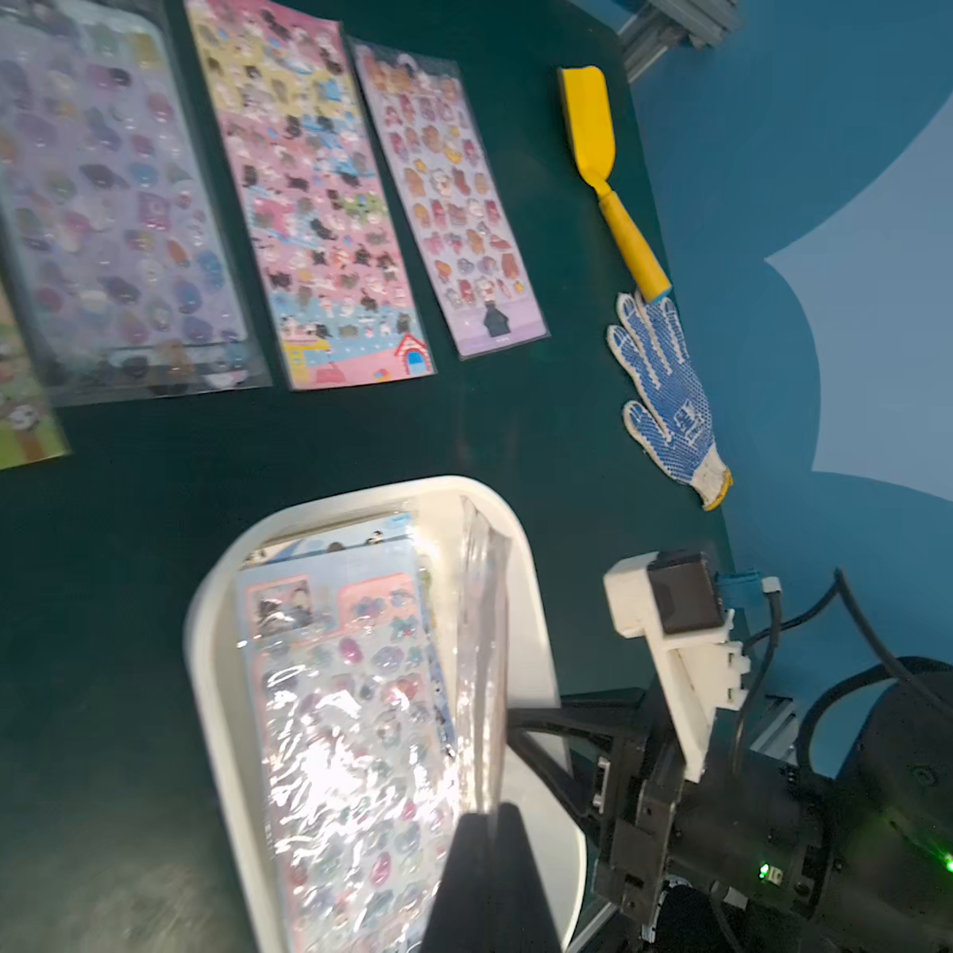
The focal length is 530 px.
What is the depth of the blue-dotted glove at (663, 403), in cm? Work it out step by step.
Real size ≈ 18.9 cm
Edges: (627, 295), (691, 486)
Size in pixels = √((691 − 627)² + (486 − 295)²) = 201 px
Distance from the camera = focal length × real size / size in pixels = 530 × 18.9 / 201 = 49.8 cm
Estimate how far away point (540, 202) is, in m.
0.451
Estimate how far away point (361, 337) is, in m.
0.329
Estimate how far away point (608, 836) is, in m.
0.242
